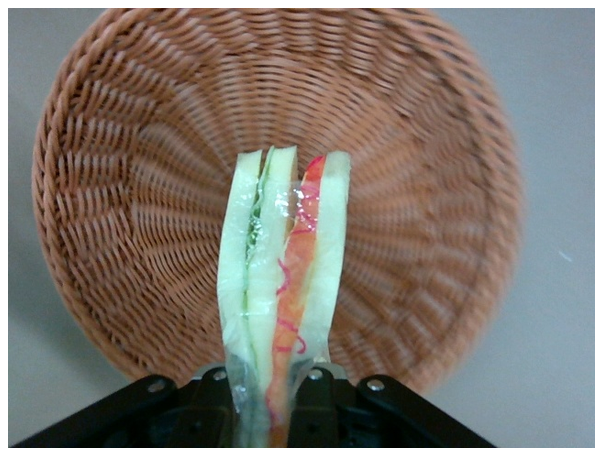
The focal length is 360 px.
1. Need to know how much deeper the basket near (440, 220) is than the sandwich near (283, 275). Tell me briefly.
The basket near (440, 220) sits 102 millimeters further back.
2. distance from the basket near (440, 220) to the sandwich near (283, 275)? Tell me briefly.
About 144 millimeters apart.
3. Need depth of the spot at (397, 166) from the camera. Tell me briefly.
Somewhere near 236 millimeters.
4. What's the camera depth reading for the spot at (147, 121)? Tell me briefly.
I'd estimate 243 millimeters.
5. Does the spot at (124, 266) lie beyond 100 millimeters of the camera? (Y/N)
Y.
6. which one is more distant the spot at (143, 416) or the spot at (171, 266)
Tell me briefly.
My answer is the spot at (171, 266).
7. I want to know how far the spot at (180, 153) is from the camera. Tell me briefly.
Approximately 247 millimeters.
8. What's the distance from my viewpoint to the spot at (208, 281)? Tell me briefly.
Somewhere near 268 millimeters.
